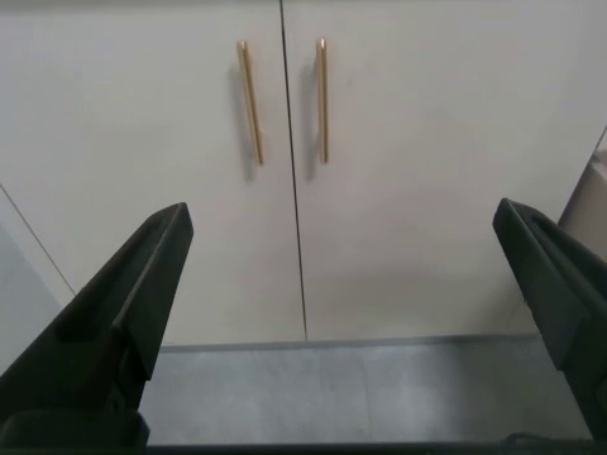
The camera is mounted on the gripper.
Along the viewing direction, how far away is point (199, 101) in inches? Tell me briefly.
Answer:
Looking through the camera, point (199, 101) is about 18.5 inches away.
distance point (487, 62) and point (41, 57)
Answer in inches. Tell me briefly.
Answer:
The distance separating point (487, 62) and point (41, 57) is roughly 18.6 inches.
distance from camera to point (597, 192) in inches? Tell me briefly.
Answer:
The distance from the camera to point (597, 192) is 22.0 inches.
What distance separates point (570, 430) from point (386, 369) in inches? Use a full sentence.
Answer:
Measured point to point, point (570, 430) and point (386, 369) are 14.3 inches apart.
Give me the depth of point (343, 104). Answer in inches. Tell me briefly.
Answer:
Point (343, 104) appears at a camera distance of 18.9 inches.
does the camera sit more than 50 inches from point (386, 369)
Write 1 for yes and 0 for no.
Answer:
0
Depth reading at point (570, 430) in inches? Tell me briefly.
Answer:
From the lens, point (570, 430) is about 30.1 inches away.
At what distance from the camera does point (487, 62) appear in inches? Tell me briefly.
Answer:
In camera coordinates, point (487, 62) has a depth of 17.7 inches.
